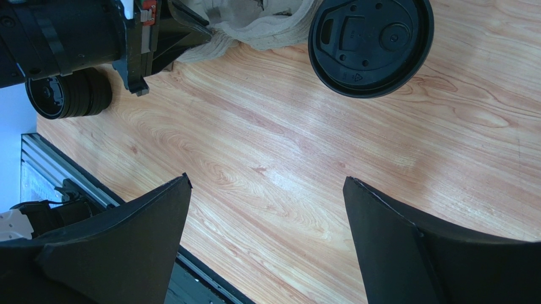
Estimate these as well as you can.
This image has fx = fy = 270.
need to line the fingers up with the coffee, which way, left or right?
right
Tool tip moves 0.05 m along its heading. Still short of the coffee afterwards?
yes
